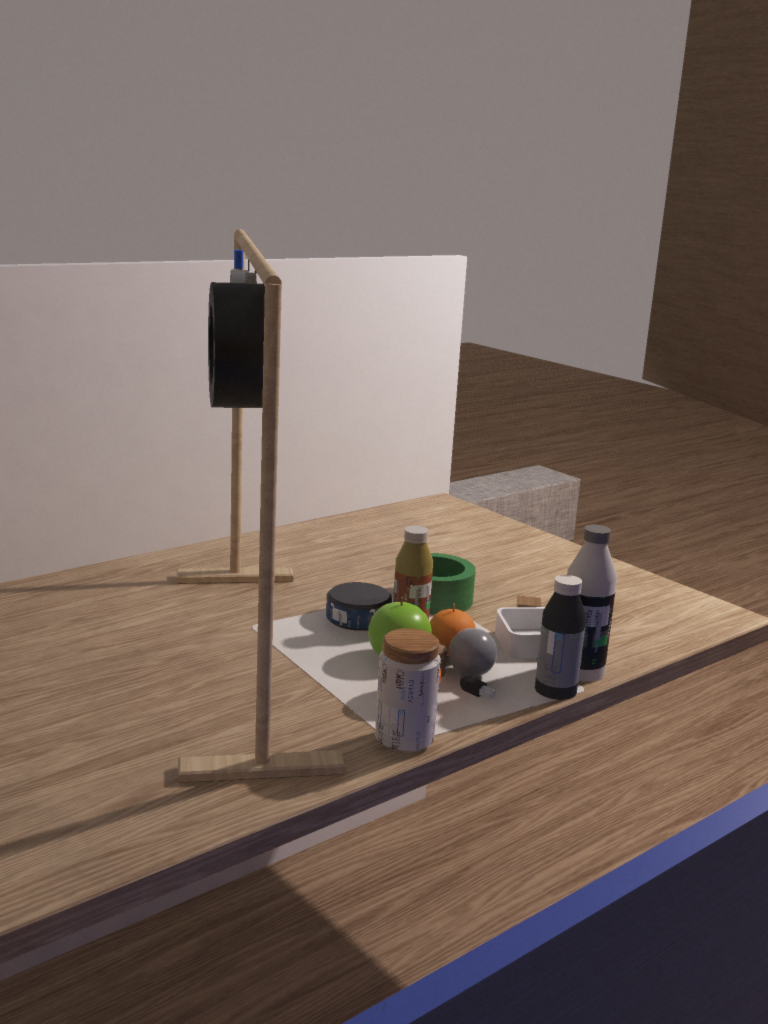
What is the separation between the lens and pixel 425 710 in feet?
3.604

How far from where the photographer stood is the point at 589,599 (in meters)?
1.257

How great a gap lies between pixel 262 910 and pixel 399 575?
30.74 inches

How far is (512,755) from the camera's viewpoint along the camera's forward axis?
7.731 ft

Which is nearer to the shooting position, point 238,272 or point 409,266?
point 238,272

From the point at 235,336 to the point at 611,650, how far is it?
0.667 meters

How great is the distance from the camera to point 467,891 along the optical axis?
1913 mm

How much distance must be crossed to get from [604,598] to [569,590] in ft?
0.228

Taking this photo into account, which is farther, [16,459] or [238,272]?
[16,459]

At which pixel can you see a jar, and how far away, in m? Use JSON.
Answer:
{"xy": [407, 690], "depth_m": 1.085}

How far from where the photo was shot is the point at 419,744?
1.108 meters

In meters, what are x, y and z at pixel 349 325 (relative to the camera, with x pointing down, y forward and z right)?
(-0.294, 1.735, -0.054)

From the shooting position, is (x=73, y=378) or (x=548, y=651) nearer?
(x=548, y=651)

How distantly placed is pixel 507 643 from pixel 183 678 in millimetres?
392

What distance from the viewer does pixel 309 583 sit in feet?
5.028

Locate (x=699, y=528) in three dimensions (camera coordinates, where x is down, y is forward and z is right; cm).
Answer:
(5.9, 391.2, 112.3)

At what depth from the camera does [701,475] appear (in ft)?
15.052

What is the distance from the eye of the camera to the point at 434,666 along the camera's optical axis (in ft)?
3.577
